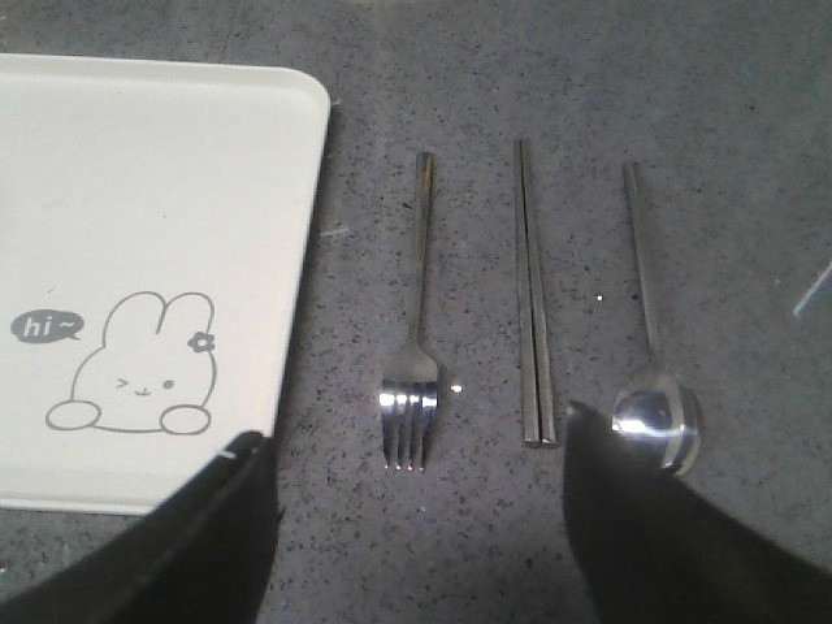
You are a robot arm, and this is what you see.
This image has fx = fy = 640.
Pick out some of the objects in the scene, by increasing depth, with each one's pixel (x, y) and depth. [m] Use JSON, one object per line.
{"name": "metal chopstick", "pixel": [538, 424], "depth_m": 0.273}
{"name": "metal spoon", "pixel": [661, 416], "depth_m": 0.276}
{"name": "metal fork", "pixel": [408, 388], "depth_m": 0.281}
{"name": "white tray", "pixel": [155, 217], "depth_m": 0.333}

